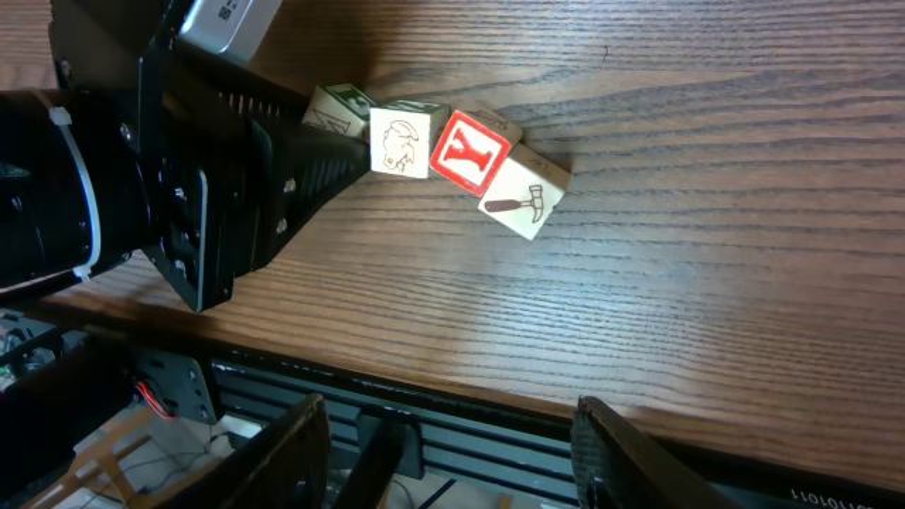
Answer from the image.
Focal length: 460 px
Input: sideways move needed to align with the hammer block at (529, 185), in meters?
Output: Roughly 0.035 m to the right for the hammer block at (529, 185).
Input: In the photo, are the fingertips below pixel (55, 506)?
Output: No.
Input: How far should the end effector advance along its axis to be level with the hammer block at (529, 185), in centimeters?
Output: Roughly 12.6 cm ahead of the tips.
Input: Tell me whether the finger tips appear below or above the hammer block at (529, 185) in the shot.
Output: In the shot, the finger tips are below the hammer block at (529, 185).
